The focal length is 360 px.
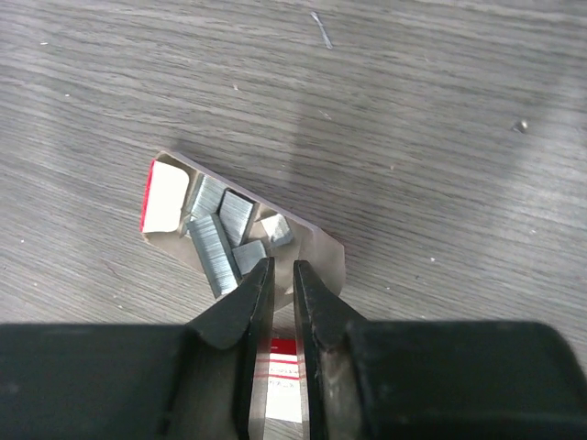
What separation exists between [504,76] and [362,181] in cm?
5.3

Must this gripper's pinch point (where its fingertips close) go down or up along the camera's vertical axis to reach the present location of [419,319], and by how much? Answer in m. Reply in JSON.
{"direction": "down", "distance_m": 0.021}

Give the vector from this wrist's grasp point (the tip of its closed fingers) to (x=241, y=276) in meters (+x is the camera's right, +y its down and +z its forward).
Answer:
(-0.018, 0.005, 0.009)

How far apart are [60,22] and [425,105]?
14.9 centimetres

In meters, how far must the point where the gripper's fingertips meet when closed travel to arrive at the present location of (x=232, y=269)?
0.02

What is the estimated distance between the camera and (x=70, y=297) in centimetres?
21.7

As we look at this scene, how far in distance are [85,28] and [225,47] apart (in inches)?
2.50

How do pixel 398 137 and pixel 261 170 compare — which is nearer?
pixel 398 137

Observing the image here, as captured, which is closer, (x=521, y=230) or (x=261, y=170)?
(x=521, y=230)

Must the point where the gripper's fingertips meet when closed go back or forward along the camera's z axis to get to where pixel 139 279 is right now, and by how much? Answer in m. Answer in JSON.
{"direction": "forward", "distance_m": 0.040}

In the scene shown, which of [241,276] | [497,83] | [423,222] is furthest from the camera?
[241,276]

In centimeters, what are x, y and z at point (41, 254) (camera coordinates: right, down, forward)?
(-14.5, 1.8, 21.0)

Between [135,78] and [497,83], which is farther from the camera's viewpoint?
[135,78]

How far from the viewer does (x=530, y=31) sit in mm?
99

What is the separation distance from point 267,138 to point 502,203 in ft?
0.28

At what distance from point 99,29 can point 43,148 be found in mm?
71

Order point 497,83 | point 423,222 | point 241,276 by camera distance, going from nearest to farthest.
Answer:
point 497,83 → point 423,222 → point 241,276

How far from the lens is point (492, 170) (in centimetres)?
11.5

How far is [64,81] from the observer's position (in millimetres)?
158

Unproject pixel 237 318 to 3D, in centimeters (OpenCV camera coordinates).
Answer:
(-1.2, 2.2, 8.5)

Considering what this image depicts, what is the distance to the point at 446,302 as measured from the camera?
13.7 cm

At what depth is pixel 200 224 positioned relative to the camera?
0.15 metres

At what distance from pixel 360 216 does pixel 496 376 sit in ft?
0.35

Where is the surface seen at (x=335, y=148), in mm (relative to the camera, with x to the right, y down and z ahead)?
(17, -27, 130)

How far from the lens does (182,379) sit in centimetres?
3.8

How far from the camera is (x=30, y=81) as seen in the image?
0.538 ft

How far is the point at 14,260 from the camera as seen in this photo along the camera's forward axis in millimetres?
222
